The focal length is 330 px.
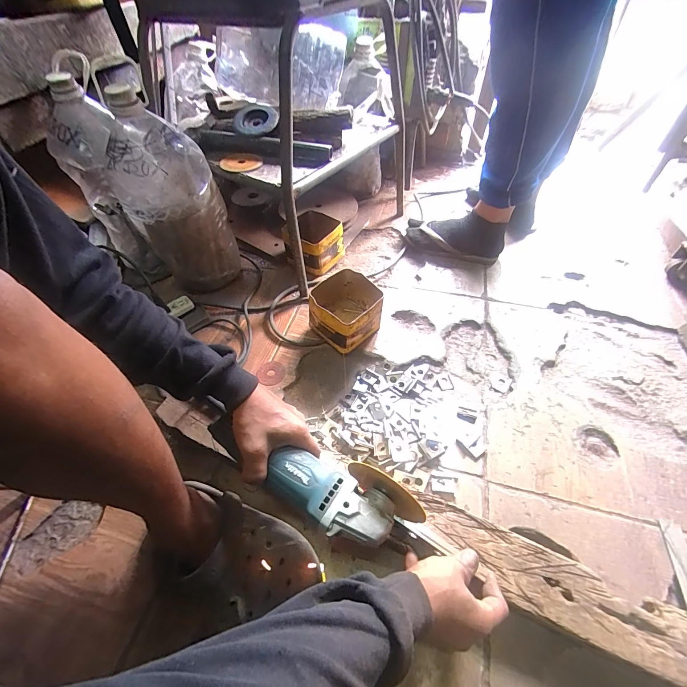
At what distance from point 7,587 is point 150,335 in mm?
416

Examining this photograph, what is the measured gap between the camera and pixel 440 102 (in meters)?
0.869

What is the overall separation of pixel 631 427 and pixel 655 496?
120 millimetres

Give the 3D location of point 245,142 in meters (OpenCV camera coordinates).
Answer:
(-0.199, -0.410, 0.664)

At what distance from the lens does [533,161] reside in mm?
596

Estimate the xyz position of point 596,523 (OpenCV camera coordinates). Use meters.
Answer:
(0.350, 0.249, 0.451)

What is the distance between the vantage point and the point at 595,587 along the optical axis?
374mm

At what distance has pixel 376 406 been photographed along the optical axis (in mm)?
559

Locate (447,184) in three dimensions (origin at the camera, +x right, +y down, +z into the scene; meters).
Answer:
(0.333, -0.511, 1.048)

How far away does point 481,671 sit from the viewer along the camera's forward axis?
1.188 feet

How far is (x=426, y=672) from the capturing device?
363 mm

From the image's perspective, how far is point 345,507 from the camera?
1.115 feet

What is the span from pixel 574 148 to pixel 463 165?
876mm

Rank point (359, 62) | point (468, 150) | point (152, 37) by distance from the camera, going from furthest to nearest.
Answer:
point (468, 150) → point (359, 62) → point (152, 37)

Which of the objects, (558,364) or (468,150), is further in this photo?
(468,150)

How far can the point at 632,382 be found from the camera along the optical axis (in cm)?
60.3

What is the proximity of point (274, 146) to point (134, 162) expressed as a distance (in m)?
0.247

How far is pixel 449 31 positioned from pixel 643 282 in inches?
31.52

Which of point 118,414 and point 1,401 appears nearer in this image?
point 1,401

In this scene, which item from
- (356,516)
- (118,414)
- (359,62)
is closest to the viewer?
(118,414)

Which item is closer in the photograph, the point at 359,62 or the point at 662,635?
the point at 662,635

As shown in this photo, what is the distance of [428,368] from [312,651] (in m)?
0.469

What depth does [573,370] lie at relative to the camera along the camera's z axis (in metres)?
0.618
